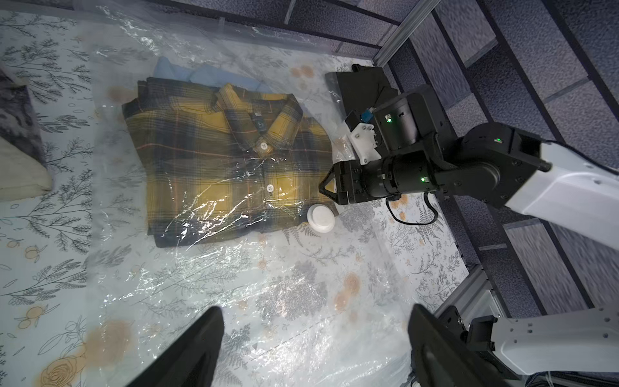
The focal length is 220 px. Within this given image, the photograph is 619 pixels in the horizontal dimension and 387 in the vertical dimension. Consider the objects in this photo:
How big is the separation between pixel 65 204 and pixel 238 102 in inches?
10.27

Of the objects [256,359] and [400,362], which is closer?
[256,359]

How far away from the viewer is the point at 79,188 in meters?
0.281

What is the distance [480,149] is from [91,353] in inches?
18.38

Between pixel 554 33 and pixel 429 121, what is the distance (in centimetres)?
50.4

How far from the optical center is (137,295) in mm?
276

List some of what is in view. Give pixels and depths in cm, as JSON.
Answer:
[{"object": "folded shirt", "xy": [221, 157], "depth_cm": 33.4}]

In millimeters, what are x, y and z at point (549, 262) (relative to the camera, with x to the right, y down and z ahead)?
(585, 165, 534)

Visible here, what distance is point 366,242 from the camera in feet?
1.573

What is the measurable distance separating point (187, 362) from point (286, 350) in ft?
1.059

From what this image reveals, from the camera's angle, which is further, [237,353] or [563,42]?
[563,42]

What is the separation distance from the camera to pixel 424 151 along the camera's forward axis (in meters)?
0.255

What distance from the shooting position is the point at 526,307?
1.926ft

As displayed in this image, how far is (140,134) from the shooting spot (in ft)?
0.942

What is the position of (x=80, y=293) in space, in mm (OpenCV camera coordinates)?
(-271, 111, 253)

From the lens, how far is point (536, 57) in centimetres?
48.5

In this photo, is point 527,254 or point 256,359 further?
point 527,254

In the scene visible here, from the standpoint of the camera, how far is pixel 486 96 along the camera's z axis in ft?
1.871
